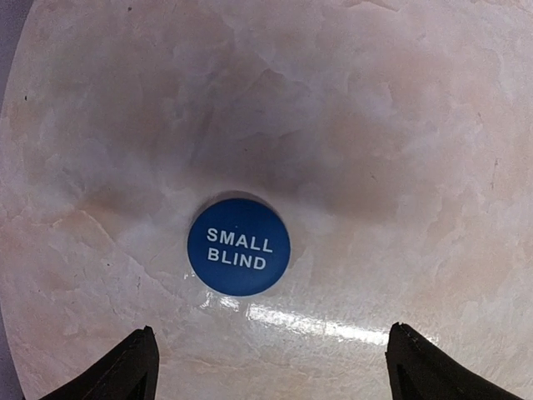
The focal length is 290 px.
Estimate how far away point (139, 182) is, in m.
0.133
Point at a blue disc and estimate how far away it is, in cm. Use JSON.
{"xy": [239, 243], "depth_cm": 13.5}
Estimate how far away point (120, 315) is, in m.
0.148
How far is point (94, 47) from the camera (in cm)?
12.0
